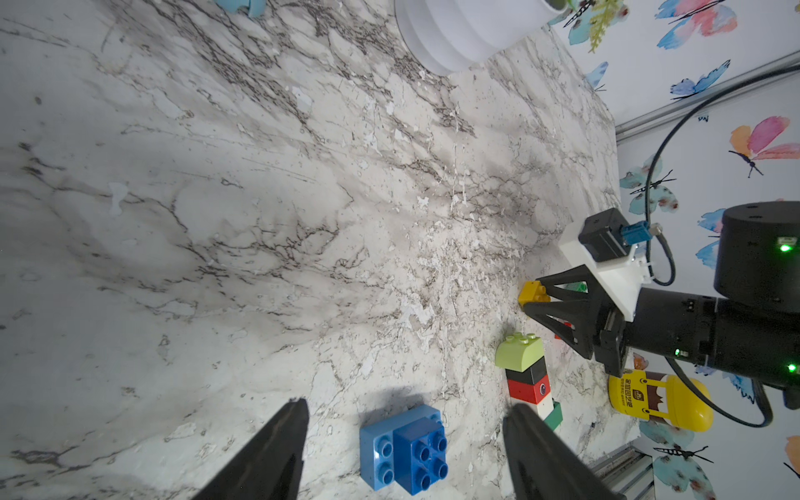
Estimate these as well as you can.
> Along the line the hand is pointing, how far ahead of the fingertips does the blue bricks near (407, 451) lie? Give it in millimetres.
49
